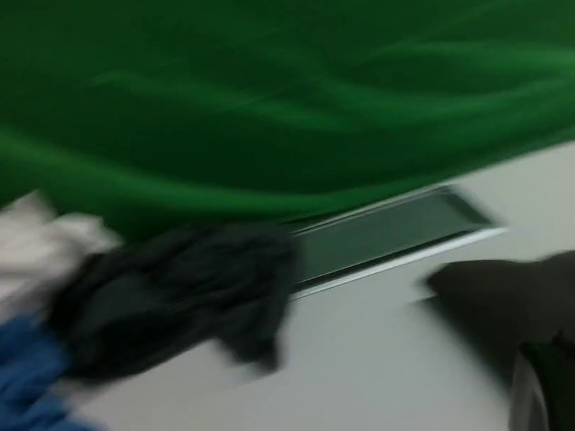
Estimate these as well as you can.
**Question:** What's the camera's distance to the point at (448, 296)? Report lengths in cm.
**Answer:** Approximately 55.4 cm.

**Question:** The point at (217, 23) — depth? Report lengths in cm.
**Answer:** Estimated at 62.3 cm.

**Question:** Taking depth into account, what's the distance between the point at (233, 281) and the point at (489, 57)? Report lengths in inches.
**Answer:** It's about 14.6 in.

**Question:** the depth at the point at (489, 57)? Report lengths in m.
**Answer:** Maybe 0.701 m.

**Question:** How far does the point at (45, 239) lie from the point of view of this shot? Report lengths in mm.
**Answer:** The depth is 610 mm.

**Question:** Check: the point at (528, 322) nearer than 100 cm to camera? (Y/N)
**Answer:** Y

